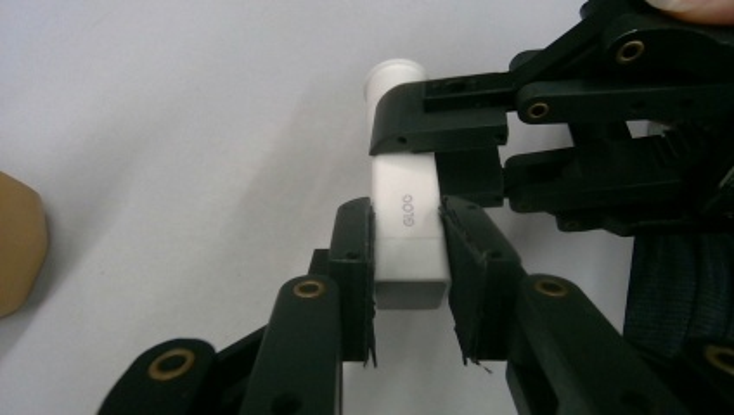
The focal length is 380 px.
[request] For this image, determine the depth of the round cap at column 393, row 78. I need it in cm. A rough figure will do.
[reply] Looks like 11 centimeters.
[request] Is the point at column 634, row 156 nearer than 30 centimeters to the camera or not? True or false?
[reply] true
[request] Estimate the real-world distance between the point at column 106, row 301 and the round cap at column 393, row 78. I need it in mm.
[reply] approx 156 millimeters
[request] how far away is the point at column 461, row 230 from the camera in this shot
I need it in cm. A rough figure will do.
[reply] Close to 8 centimeters.
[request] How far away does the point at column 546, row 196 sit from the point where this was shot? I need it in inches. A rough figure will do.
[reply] Depth: 5 inches.
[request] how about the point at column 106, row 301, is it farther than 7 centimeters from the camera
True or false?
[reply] true
